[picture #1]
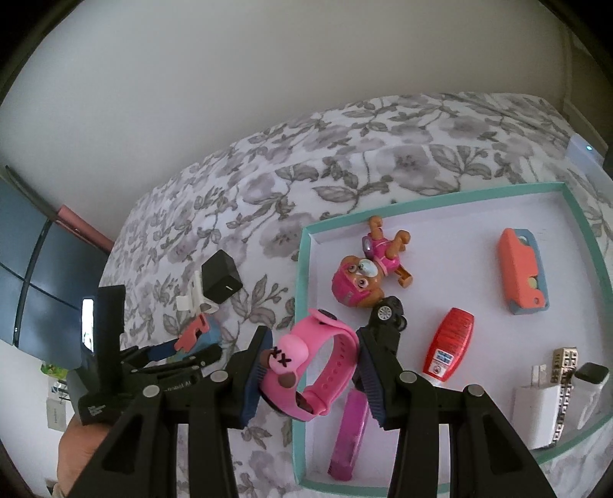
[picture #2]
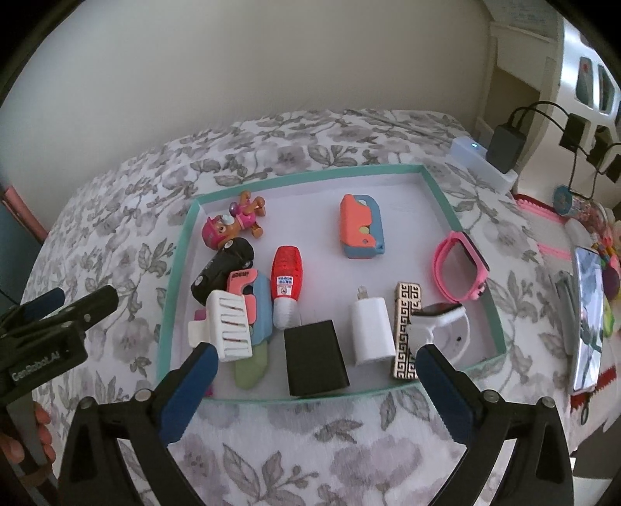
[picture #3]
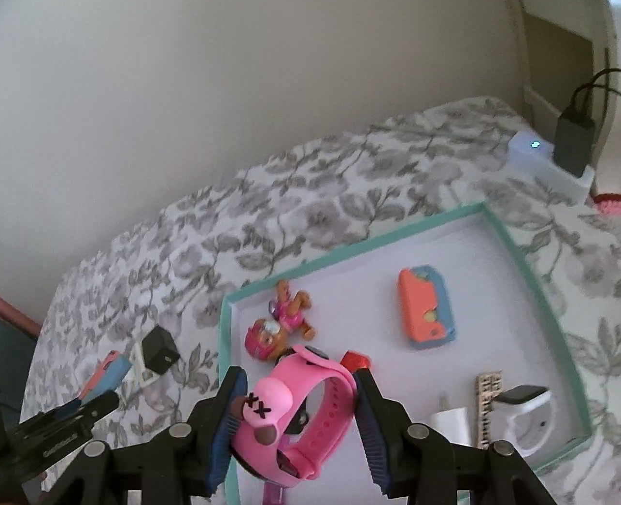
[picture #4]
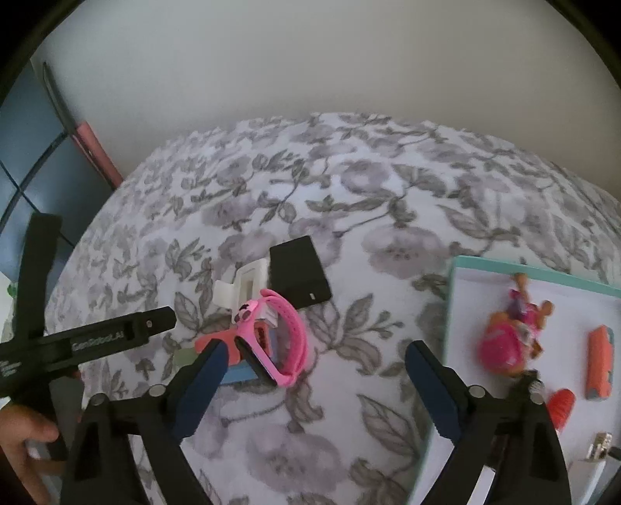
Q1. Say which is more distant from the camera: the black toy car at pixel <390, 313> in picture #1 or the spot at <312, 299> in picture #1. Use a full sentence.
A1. Between the black toy car at pixel <390, 313> in picture #1 and the spot at <312, 299> in picture #1, the one lying at greater depth is the spot at <312, 299> in picture #1.

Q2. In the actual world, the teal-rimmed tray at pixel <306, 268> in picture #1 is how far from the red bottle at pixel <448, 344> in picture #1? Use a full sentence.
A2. distance from the teal-rimmed tray at pixel <306, 268> in picture #1 to the red bottle at pixel <448, 344> in picture #1 is roughly 135 millimetres

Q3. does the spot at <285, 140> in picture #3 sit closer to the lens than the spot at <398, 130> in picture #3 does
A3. nope

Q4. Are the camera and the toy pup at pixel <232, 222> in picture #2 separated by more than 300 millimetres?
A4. nope

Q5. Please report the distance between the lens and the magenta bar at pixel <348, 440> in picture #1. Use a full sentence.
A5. From where the picture was taken, the magenta bar at pixel <348, 440> in picture #1 is about 144 millimetres away.

